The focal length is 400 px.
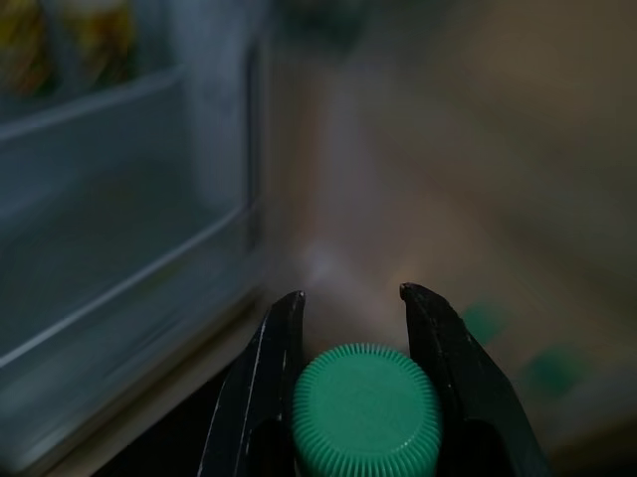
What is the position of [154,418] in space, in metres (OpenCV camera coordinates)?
(-0.232, 0.262, 0.565)

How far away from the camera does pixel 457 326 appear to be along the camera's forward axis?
86 mm

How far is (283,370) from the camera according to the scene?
0.078m

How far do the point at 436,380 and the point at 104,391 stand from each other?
56.0 cm

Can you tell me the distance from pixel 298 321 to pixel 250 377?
2.1cm

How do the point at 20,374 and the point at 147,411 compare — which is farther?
the point at 147,411

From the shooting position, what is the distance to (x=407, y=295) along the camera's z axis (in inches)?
3.99

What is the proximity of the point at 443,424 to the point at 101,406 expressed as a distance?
0.578 m

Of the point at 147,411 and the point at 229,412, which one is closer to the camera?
the point at 229,412

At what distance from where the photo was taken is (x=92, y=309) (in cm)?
45.6

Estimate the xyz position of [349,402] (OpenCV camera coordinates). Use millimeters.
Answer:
(6, 31, 73)

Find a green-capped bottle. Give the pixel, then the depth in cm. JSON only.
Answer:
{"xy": [366, 408], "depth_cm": 7.2}

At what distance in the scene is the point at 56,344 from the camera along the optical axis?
0.429 meters

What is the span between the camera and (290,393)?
0.247 ft

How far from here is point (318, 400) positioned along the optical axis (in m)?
0.073

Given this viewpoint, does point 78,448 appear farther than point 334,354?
Yes

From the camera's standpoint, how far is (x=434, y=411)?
0.073 m

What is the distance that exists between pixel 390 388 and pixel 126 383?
1.852 feet
